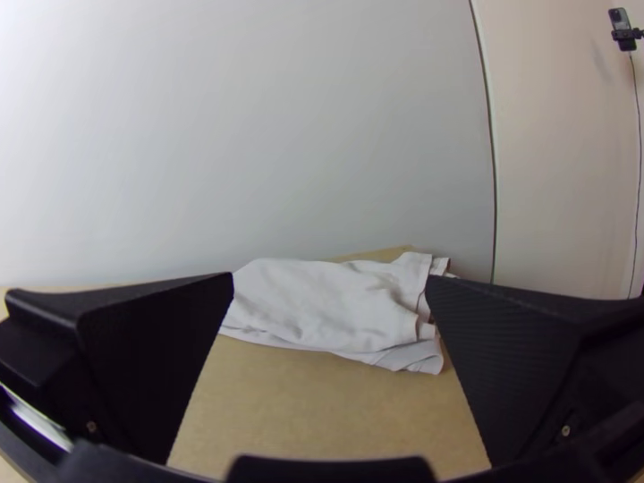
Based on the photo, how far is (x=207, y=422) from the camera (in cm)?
22.3

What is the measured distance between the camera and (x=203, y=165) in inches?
20.52

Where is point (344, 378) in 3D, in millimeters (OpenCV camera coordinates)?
(21, 131, 271)

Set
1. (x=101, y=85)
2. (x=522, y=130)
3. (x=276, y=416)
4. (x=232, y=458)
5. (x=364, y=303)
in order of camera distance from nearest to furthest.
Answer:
1. (x=232, y=458)
2. (x=276, y=416)
3. (x=364, y=303)
4. (x=101, y=85)
5. (x=522, y=130)

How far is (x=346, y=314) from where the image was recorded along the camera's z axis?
0.328m

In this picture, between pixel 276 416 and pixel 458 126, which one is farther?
pixel 458 126

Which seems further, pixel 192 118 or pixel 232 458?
pixel 192 118

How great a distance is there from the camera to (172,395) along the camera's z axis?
0.221 ft

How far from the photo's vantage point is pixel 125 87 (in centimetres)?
44.7

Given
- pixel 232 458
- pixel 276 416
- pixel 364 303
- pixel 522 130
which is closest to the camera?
pixel 232 458

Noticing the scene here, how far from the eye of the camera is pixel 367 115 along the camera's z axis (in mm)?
544

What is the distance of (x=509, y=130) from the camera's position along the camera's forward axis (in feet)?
1.903

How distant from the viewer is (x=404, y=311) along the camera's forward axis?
28.4cm

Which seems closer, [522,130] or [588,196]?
[588,196]

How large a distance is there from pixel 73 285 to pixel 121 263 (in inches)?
6.64

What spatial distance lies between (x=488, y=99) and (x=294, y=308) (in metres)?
0.631

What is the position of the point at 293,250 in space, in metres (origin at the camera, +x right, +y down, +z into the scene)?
(-0.054, 0.019, 0.595)

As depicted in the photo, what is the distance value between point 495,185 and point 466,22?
1.310 feet

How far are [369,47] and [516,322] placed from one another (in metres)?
0.593

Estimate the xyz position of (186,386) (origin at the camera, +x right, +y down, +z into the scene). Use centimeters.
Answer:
(-3.8, 4.2, 7.5)

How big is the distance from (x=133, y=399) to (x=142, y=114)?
1.899 feet

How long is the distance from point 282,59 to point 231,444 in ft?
1.872

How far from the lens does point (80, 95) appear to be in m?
0.430
